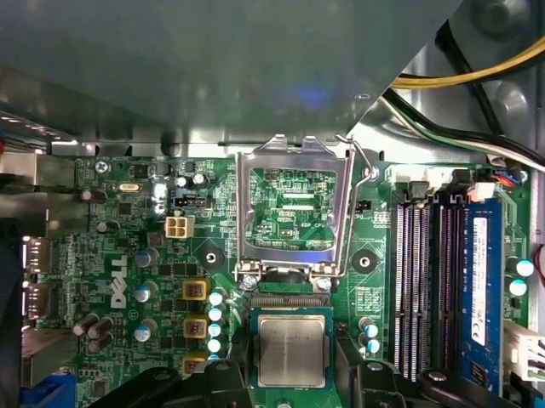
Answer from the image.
The distance separating the point at (526, 124) and the green motherboard seen at (129, 239) is roughly 8.3 inches.
Straight-line distance, the point at (46, 283) to the point at (275, 68): 6.2 inches.
Looking through the camera, the grey power supply box seen at (214, 69) is about 3.2 inches away.
The cpu seen at (291, 350) and the grey power supply box seen at (214, 69) sit about 4.7 inches from each other.
Measured in 3D, the distance from the point at (364, 196) to the point at (127, 253) is 4.8 inches.
